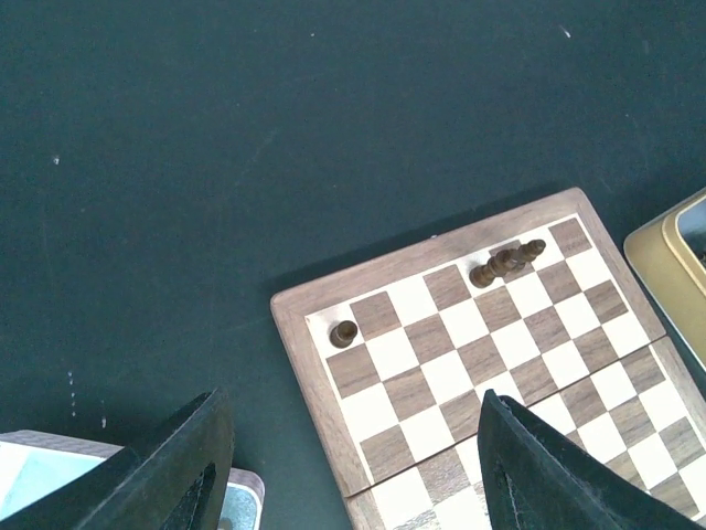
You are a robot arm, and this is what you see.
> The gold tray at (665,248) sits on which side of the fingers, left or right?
right
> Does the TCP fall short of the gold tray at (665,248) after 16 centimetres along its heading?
yes
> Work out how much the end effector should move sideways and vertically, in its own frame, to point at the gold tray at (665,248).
right by 25.4 centimetres, down by 6.8 centimetres
